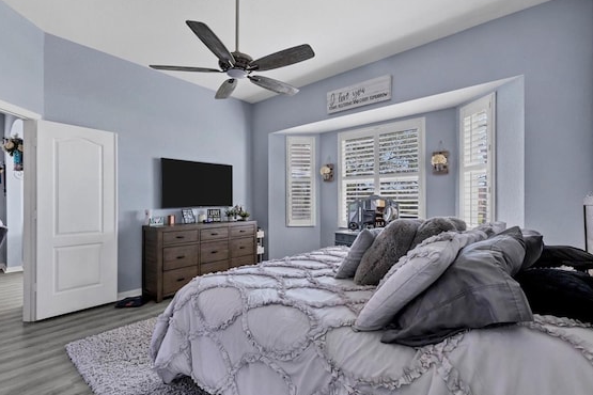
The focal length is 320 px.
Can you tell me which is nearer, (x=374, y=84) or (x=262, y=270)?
(x=262, y=270)

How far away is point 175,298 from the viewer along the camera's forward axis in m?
2.00

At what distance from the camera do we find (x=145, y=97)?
410 cm

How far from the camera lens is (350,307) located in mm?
1503

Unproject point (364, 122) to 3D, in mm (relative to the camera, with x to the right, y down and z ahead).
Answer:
(999, -1111, 4678)

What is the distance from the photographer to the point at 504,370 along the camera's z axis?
3.25 feet

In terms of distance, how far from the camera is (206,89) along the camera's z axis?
4786 mm

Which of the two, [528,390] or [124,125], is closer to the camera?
[528,390]

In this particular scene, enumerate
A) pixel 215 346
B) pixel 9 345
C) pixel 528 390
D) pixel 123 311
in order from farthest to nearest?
pixel 123 311
pixel 9 345
pixel 215 346
pixel 528 390

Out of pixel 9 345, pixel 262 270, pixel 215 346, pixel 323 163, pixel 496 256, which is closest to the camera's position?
pixel 496 256

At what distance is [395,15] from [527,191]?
80.0 inches

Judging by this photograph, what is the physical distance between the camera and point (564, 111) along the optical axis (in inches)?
109

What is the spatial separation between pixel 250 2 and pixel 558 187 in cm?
312

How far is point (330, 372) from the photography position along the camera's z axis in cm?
122

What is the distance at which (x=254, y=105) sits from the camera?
218 inches

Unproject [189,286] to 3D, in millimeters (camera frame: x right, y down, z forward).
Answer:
(-676, 561, 1963)

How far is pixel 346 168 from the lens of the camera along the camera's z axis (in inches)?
200

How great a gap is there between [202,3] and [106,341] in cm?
305

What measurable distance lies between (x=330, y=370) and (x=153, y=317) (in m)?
2.68

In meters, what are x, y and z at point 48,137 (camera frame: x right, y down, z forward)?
(-2.59, -0.63, 3.18)

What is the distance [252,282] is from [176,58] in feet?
10.3

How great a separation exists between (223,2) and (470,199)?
3.34 metres

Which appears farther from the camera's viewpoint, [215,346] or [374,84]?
[374,84]
